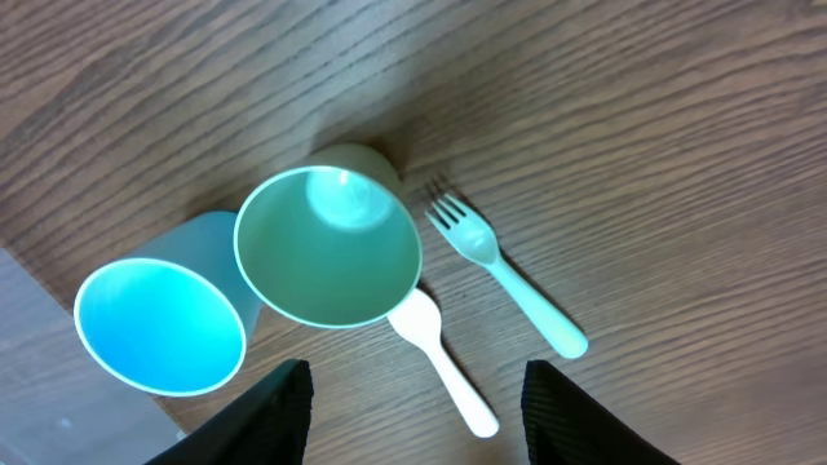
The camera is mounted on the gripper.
(1) Could a small rightward step, from the camera's view, help line the gripper up with the green cup at (x=326, y=239)?
A) no
B) yes
Solution: A
(2) Scanning this photo from top to bottom, which of the white spoon at (x=415, y=318) or the green cup at (x=326, y=239) do you reach last?
A) the white spoon
B) the green cup
Solution: A
